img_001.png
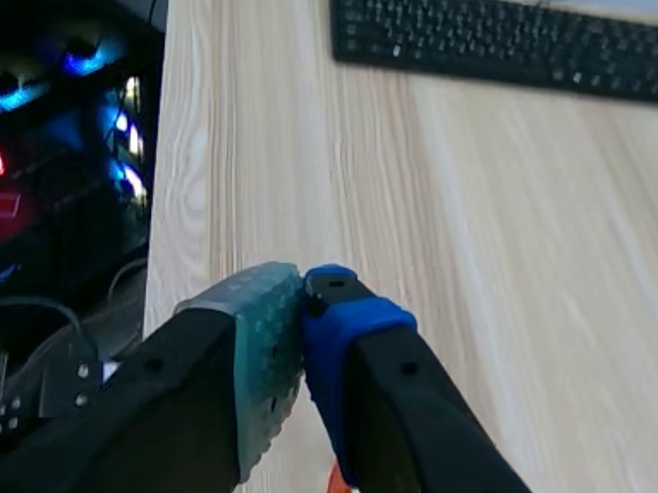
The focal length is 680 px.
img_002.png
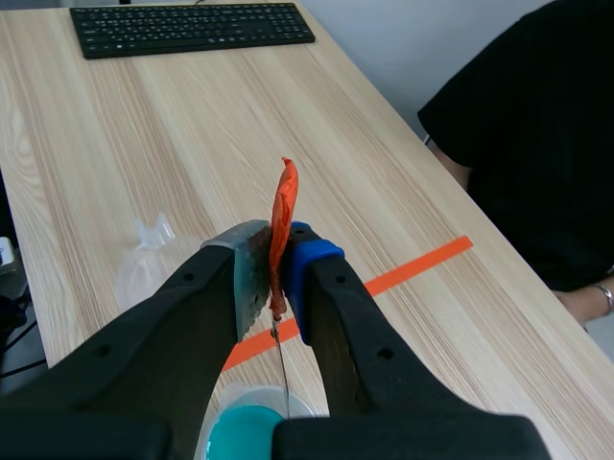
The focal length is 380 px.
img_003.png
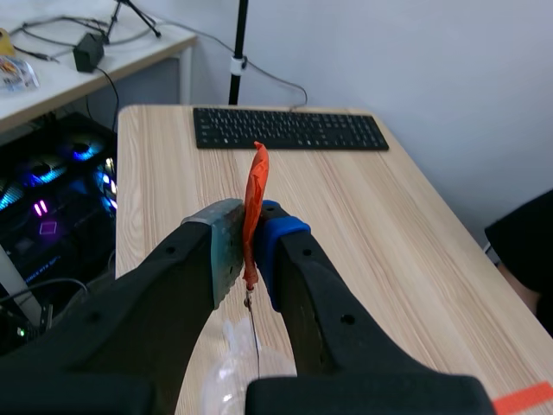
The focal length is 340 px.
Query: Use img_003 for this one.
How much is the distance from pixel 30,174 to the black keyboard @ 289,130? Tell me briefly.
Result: 25.6 in
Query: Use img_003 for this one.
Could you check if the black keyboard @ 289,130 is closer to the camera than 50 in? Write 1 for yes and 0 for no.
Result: 1
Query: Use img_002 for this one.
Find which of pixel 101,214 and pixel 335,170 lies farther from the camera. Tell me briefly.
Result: Looks like pixel 335,170.
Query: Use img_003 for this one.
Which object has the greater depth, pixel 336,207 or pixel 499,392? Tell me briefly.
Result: Pixel 336,207 is the more distant one.
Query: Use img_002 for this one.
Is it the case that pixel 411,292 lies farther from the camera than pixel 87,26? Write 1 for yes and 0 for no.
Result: 0
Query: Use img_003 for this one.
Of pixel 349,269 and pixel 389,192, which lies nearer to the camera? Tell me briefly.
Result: The closer one is pixel 349,269.
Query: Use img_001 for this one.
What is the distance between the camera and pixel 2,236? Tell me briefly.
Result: I'd say 38.9 in.
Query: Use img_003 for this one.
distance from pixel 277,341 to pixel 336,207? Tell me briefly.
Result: It's about 10.4 in.
